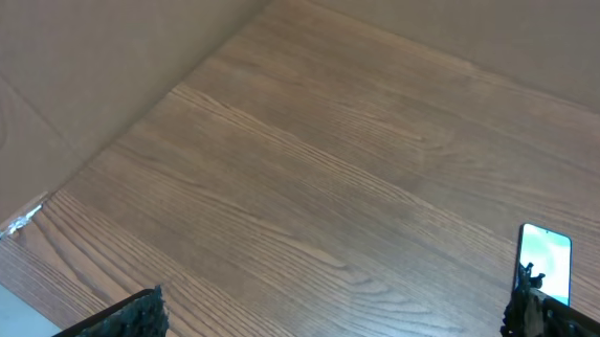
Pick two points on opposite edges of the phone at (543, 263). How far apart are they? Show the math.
Real size: about 7.7 cm
Edges: (520, 263), (570, 265)
Size in the image = sqrt((570 - 520)^2 + (265 - 263)^2) = 50 px
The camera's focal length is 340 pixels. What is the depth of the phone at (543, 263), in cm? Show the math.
Depth = focal length * real size / size in the image = 340 * 7.7 / 50 = 52.4 cm
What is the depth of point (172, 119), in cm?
62.1
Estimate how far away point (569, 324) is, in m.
0.07
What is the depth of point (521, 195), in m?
0.58
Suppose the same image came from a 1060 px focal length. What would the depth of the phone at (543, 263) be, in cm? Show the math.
Depth = focal length * real size / size in the image = 1060 * 7.7 / 50 = 163.2 cm
